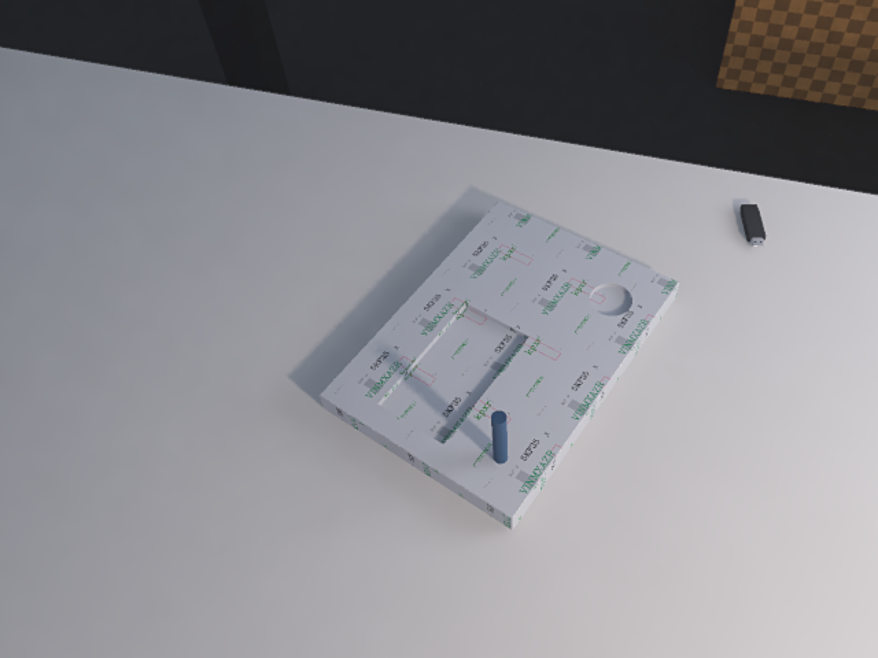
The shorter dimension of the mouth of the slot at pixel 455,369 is 2 inches.
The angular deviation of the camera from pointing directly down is 37 deg.
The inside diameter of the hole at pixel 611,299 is 1 inch.
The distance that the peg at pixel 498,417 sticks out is 2 inches.
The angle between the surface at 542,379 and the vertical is 90 deg.
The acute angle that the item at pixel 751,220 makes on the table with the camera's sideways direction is 87 deg.
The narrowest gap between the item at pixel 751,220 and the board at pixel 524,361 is 3 inches.
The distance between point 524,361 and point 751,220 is 8 inches.
